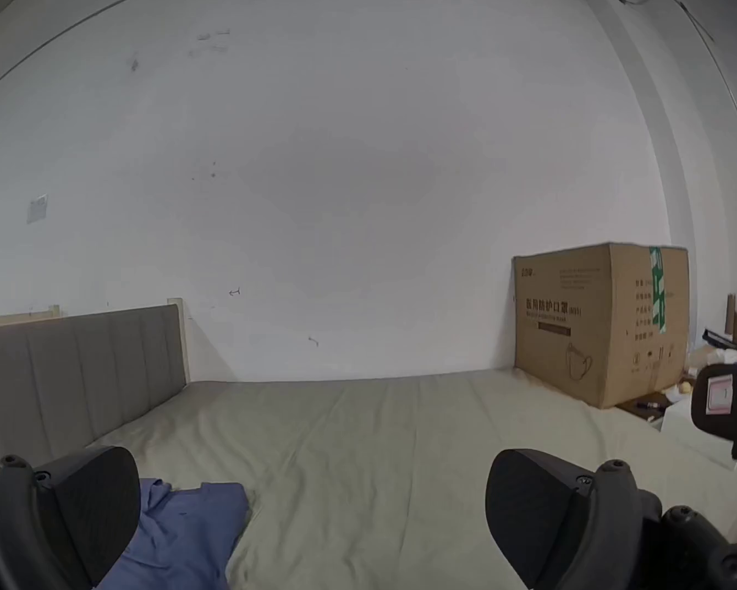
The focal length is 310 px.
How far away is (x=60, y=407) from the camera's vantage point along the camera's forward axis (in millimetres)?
460

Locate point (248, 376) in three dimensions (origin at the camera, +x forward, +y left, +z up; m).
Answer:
(1.264, 0.515, -0.358)

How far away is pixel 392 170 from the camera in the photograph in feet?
4.267

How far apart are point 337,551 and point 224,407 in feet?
2.381

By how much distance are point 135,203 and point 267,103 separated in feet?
2.660

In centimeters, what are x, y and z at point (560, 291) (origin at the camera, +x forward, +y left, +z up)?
(103.2, -71.4, 1.5)

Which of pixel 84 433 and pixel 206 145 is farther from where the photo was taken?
pixel 206 145

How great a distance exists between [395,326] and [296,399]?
1.702ft

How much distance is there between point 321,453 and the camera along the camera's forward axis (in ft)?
2.172

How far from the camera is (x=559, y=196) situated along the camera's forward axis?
4.492ft

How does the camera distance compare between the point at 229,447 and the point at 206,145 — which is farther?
the point at 206,145

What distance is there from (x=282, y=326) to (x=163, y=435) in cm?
68.5

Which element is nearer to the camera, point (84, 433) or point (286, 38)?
point (84, 433)

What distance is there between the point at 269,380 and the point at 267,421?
47.1 cm

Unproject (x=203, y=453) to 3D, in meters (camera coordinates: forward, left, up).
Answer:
(0.608, 0.379, -0.383)

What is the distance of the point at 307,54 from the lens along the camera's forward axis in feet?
4.099

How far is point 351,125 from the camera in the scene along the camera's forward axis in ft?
4.192

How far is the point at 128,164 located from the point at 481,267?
5.908 feet

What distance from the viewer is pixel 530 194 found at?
1.357 m

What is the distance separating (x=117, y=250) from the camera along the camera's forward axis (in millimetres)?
1186

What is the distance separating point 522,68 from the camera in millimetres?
1325
